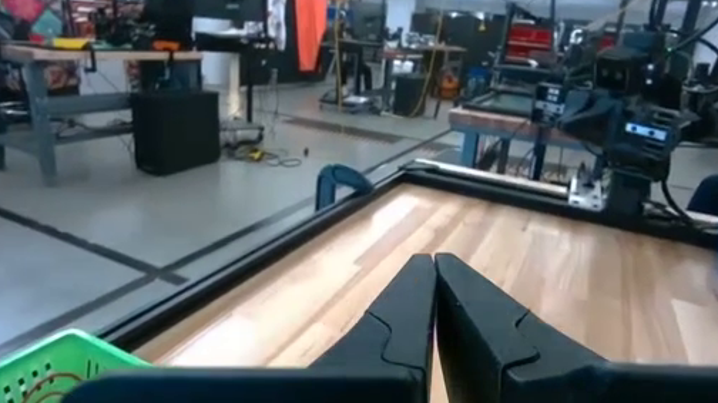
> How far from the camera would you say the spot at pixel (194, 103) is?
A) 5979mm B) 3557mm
B
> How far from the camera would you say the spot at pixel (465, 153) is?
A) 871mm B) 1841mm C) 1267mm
B
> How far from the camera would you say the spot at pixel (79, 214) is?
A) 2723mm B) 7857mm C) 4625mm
A
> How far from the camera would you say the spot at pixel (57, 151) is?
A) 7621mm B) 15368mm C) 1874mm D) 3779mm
D
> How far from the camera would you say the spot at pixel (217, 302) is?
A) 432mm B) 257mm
A
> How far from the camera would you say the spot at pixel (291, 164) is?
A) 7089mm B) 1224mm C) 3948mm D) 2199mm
C
